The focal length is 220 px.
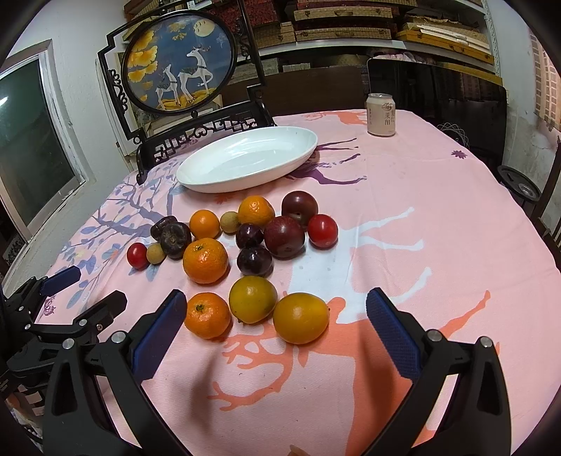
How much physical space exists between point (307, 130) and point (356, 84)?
2.888ft

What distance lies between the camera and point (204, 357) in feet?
0.46

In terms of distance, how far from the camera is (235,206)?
28.5cm

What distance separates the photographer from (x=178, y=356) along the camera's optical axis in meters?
0.14

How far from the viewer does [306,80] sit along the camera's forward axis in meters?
0.98

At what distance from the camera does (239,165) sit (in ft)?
1.24

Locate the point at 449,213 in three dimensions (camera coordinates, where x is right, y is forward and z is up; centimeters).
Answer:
(20.0, 19.3, 1.9)

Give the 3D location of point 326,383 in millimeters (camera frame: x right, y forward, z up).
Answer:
(32, 113, -101)

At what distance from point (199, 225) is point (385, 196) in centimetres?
22.3

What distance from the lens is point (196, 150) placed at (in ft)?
1.77

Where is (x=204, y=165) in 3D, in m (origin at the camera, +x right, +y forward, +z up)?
(-0.149, 0.407, 0.130)

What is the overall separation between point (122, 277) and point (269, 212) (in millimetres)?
211

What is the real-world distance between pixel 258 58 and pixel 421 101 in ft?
7.53

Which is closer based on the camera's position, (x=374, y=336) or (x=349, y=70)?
(x=374, y=336)

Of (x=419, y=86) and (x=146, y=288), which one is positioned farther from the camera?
(x=419, y=86)

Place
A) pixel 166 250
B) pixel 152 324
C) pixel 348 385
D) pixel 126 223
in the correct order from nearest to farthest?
pixel 152 324
pixel 348 385
pixel 166 250
pixel 126 223

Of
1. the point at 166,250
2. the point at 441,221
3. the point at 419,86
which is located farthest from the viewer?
the point at 419,86

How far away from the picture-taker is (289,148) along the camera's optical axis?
391mm

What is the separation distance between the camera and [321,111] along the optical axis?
1067 mm

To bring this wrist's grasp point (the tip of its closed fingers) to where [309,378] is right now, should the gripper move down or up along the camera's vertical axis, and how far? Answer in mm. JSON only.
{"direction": "down", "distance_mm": 63}

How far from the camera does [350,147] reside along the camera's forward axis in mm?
360

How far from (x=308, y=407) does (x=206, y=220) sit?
0.20 meters

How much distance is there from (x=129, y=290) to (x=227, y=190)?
18.5 centimetres

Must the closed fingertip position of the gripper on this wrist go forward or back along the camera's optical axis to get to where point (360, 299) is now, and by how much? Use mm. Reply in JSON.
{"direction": "forward", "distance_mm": 27}

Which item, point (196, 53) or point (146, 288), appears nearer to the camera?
point (146, 288)

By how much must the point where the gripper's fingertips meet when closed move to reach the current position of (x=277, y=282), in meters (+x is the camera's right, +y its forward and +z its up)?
(-0.001, 0.057, -0.010)

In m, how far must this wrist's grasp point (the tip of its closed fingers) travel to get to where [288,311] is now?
0.02
